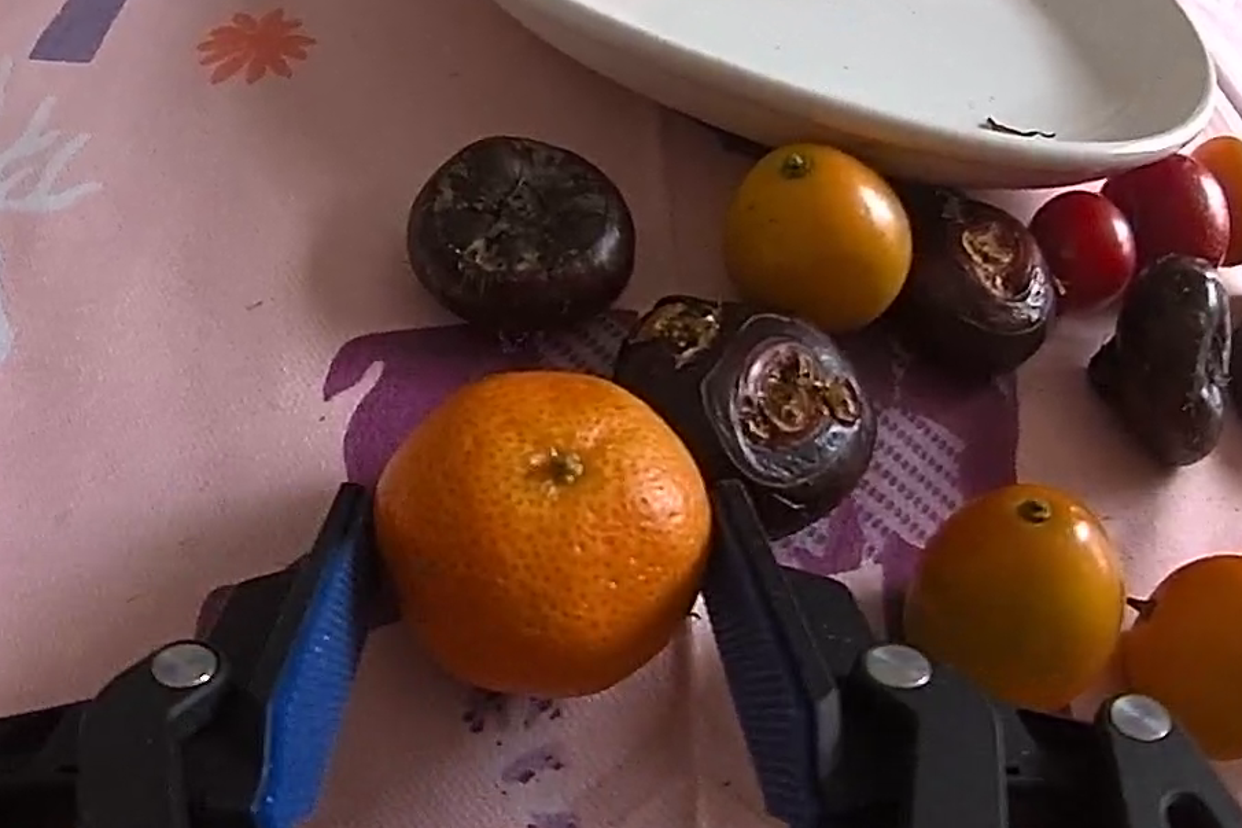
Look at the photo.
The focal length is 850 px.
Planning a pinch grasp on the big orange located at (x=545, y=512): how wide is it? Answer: 1.7 in.
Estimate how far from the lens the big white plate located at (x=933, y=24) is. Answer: 9.2 in.
